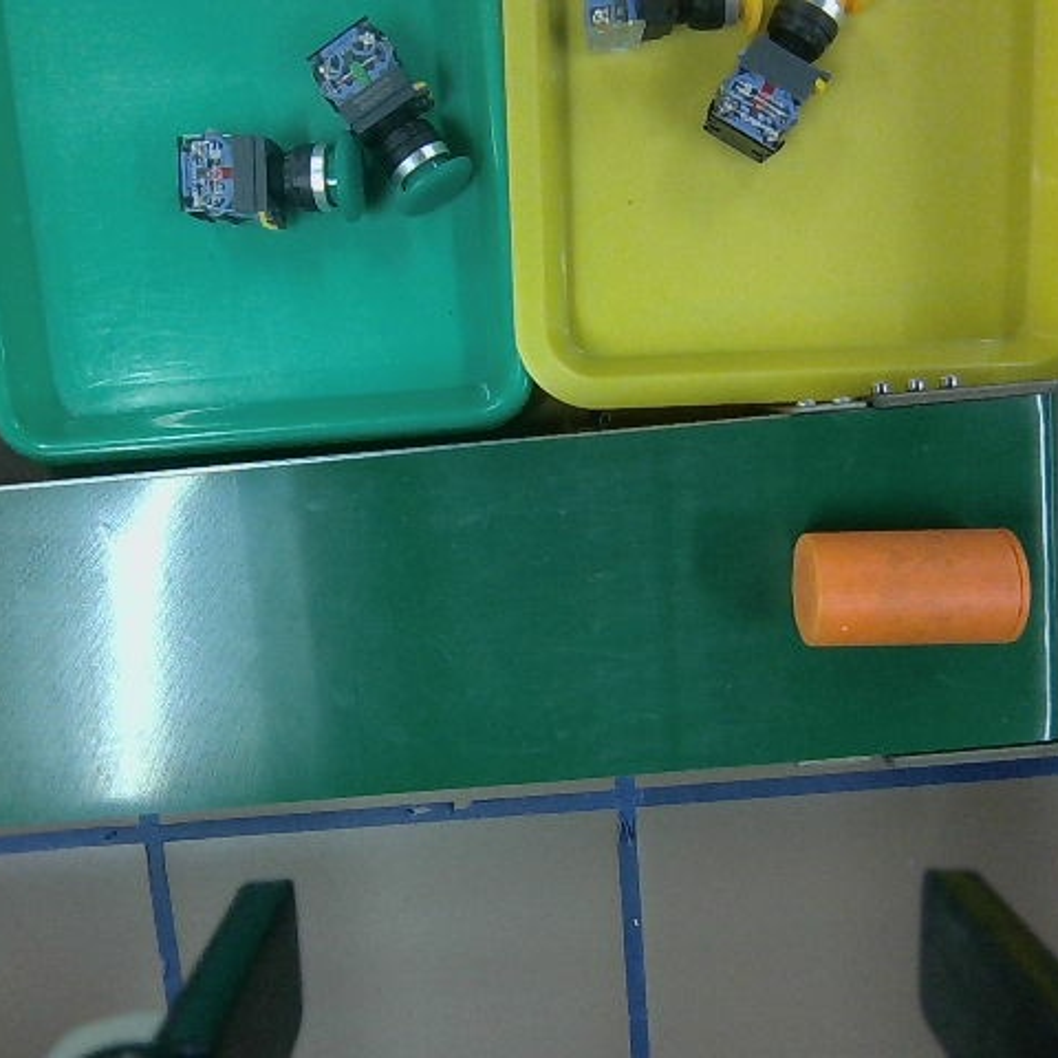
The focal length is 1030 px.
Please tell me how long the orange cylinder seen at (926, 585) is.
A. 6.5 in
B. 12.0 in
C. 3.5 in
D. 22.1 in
C. 3.5 in
